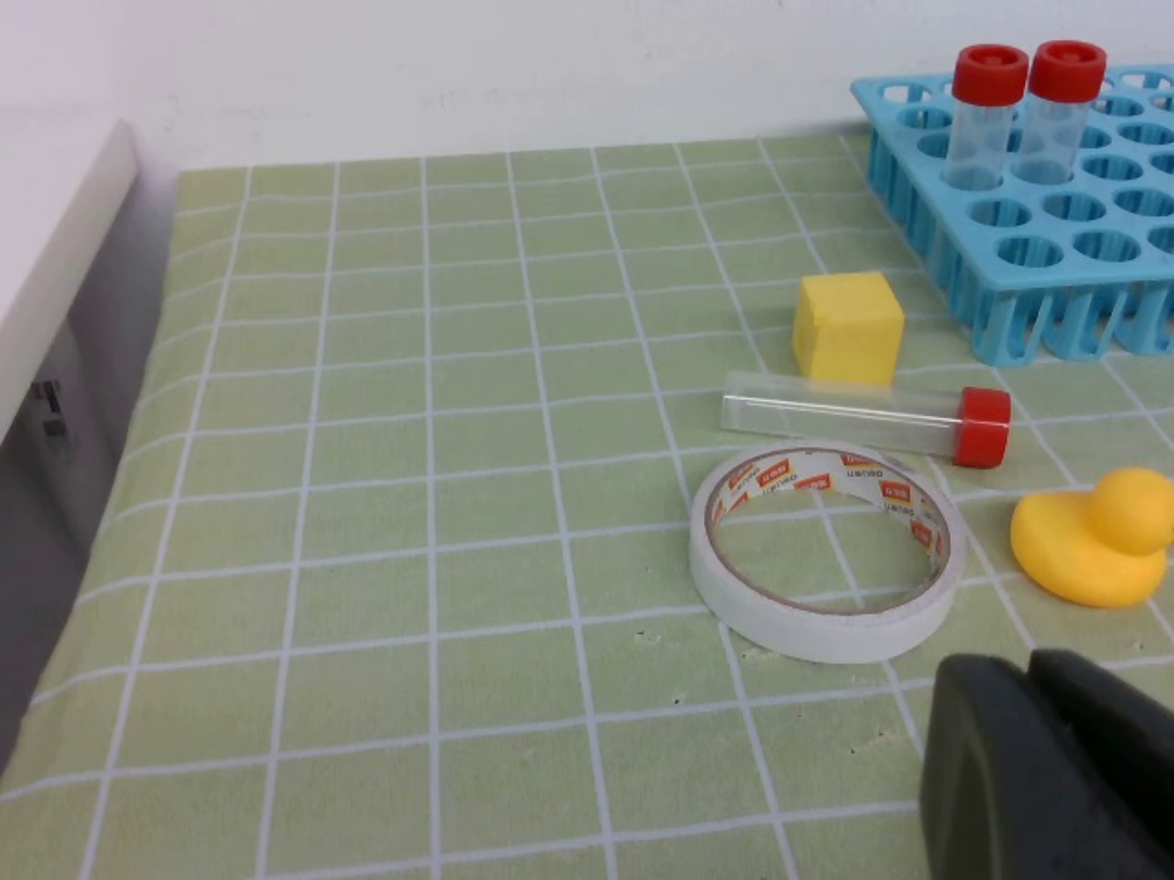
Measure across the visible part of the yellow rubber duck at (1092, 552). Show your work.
True span ~ 3.8 cm
Endpoints: (1092, 490), (1092, 605)
Span in pixels = 605 - 490 = 115 px
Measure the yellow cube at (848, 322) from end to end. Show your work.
True span ~ 4.6 cm
Endpoints: (843, 381), (853, 273)
Span in pixels = sqrt((853 - 843)**2 + (381 - 273)**2) = 108 px
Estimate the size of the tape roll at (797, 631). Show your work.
True span ~ 9.2 cm
Endpoints: (690, 552), (965, 552)
Span in pixels = 965 - 690 = 275 px
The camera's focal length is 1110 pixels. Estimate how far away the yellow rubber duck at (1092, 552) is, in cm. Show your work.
Depth = focal length * true span / span in pixels = 1110 * 3.8 / 115 = 36.7 cm
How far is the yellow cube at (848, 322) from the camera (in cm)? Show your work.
Depth = focal length * true span / span in pixels = 1110 * 4.6 / 108 = 47.3 cm
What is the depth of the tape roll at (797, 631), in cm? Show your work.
Depth = focal length * true span / span in pixels = 1110 * 9.2 / 275 = 37.1 cm
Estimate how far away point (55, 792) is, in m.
0.328
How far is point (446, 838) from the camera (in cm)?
31.5
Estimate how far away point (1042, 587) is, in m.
0.385
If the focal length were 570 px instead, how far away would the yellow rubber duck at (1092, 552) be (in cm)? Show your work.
Depth = focal length * true span / span in pixels = 570 * 3.8 / 115 = 18.8 cm
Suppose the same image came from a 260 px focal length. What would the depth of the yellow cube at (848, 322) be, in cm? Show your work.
Depth = focal length * true span / span in pixels = 260 * 4.6 / 108 = 11.1 cm
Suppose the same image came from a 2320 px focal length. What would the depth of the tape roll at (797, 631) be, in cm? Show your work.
Depth = focal length * true span / span in pixels = 2320 * 9.2 / 275 = 77.6 cm
